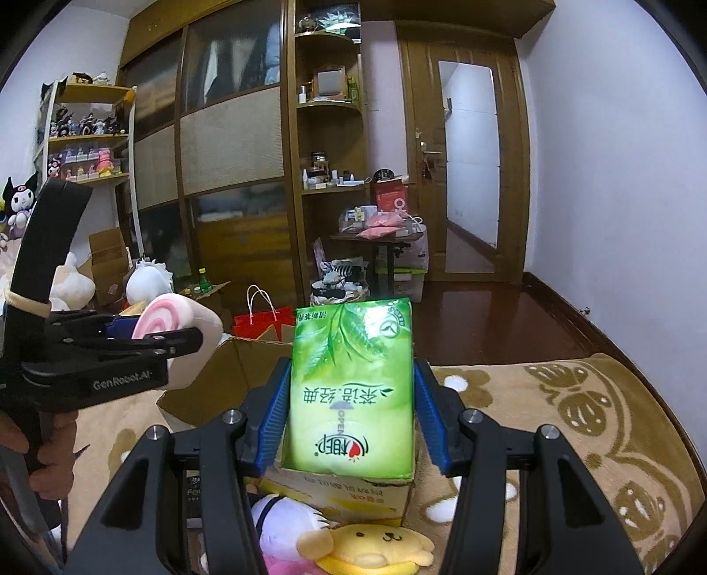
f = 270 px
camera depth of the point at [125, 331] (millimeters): 158
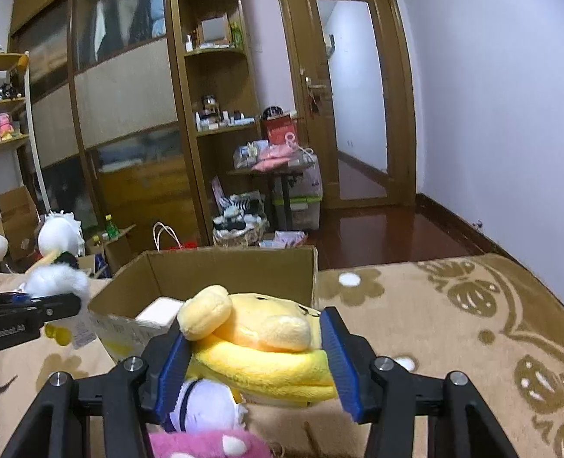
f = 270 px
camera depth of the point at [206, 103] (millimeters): 1336
